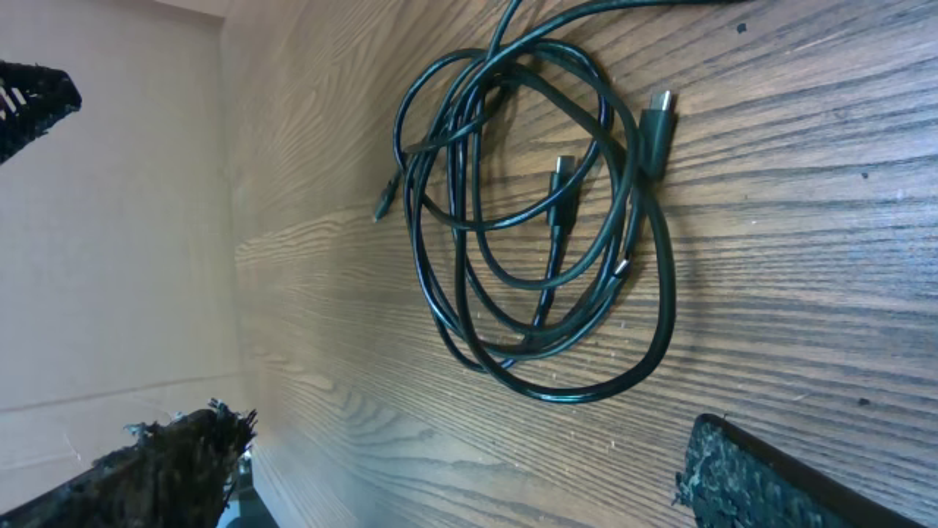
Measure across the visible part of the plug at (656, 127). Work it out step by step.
Real size ≈ 2.9 cm
Edges: (646, 174), (664, 91)
Apparent size = √((664 - 646)² + (174 - 91)²) = 85 px
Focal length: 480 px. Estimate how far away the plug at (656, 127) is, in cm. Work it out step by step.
Distance from the camera = focal length · real size / apparent size = 480 · 2.9 / 85 = 16.4 cm
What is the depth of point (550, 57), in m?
0.200
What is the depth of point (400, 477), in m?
0.363
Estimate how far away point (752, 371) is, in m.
0.152
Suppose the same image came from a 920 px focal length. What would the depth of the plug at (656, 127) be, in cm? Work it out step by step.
Distance from the camera = focal length · real size / apparent size = 920 · 2.9 / 85 = 31.4 cm
